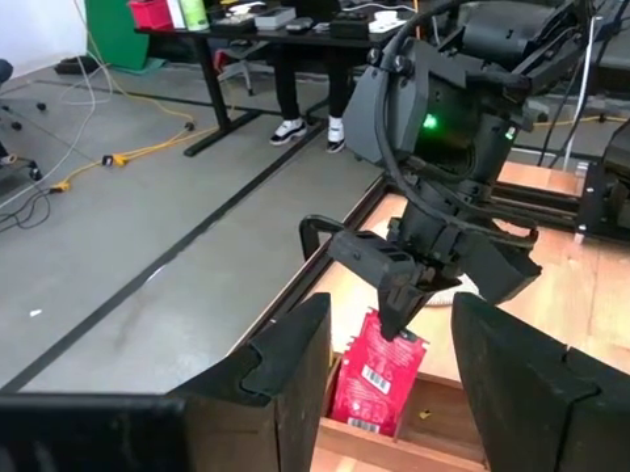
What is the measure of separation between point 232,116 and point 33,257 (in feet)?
5.190

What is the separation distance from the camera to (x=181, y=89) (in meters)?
3.760

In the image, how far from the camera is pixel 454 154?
0.936 feet

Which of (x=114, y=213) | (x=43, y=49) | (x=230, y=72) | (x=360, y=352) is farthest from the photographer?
(x=43, y=49)

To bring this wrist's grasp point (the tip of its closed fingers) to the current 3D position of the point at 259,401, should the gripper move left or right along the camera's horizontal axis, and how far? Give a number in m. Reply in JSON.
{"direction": "left", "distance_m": 0.026}

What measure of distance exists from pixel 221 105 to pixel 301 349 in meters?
3.004

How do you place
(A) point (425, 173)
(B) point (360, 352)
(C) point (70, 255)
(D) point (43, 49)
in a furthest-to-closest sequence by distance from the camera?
1. (D) point (43, 49)
2. (C) point (70, 255)
3. (B) point (360, 352)
4. (A) point (425, 173)

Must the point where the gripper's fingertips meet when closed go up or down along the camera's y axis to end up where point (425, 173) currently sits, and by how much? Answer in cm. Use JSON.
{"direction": "up", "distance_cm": 6.2}

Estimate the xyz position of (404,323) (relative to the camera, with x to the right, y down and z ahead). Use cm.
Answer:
(7.8, 7.5, 36.0)

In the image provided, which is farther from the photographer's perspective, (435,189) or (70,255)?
(70,255)

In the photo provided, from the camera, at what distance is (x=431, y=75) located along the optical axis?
0.829 feet

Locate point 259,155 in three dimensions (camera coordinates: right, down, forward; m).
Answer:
(-0.342, -0.502, 2.687)

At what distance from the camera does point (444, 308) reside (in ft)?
1.721

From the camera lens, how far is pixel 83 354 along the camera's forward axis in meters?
1.629

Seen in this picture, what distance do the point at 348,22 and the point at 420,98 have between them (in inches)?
70.22

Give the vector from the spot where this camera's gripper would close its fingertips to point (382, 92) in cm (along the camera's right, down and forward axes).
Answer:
(2.2, -10.6, 14.5)

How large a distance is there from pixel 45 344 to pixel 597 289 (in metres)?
1.861

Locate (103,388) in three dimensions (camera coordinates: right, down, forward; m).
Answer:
(-0.724, 0.525, 1.503)

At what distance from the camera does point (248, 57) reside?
3447mm

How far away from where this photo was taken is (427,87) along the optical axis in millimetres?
247

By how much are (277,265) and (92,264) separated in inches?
34.87

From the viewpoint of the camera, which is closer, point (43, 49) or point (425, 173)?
point (425, 173)

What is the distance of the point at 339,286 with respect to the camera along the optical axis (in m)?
0.580

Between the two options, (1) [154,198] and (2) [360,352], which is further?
(1) [154,198]

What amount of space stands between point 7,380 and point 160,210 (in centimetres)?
103.4

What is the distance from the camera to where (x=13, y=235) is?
231.6cm

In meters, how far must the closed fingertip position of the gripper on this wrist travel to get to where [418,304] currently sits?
0.260
